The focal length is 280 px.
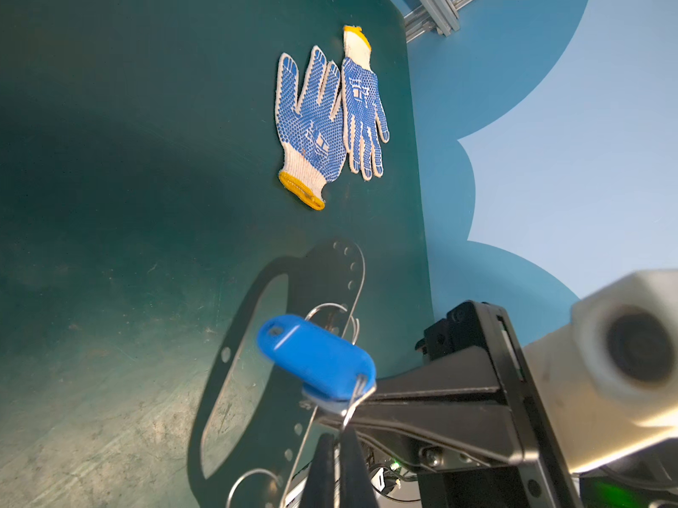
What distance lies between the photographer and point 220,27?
316 millimetres

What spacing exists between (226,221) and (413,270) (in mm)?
426

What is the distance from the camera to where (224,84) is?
0.312 metres

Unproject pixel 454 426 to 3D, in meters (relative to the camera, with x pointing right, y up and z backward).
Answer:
(0.048, -0.068, -0.113)

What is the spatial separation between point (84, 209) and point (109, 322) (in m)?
0.080

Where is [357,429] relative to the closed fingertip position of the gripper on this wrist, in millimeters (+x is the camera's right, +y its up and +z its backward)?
(10, -9, -26)

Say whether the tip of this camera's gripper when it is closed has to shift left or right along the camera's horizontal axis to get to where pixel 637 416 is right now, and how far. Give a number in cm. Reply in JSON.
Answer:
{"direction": "right", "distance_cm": 8.8}

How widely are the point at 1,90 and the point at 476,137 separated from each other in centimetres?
69.6

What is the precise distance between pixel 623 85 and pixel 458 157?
26.2 centimetres

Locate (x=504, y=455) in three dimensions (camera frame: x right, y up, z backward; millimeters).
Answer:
(67, -76, -109)

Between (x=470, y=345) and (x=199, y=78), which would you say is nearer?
(x=470, y=345)

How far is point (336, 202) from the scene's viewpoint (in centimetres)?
43.7

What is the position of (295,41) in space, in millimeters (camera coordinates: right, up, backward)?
(-58, 256, -401)

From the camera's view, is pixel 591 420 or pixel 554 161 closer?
pixel 591 420

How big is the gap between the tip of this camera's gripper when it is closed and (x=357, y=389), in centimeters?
2.3

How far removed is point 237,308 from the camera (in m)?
0.294

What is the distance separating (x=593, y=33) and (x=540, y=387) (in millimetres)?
653

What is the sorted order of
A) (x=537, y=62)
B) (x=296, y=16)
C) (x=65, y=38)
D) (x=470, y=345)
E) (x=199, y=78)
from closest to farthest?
(x=470, y=345) → (x=65, y=38) → (x=199, y=78) → (x=296, y=16) → (x=537, y=62)

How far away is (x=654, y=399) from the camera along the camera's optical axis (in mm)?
75

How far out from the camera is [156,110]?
10.17 inches

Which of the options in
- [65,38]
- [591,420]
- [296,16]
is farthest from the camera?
[296,16]

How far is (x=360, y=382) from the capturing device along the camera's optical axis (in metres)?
0.108

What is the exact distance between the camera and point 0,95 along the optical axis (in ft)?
0.618

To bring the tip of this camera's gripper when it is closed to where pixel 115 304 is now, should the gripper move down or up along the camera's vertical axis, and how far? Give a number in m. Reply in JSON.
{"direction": "up", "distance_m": 0.023}

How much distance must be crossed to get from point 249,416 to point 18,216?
242 millimetres

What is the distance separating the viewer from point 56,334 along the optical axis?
0.619ft

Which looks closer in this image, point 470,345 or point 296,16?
point 470,345
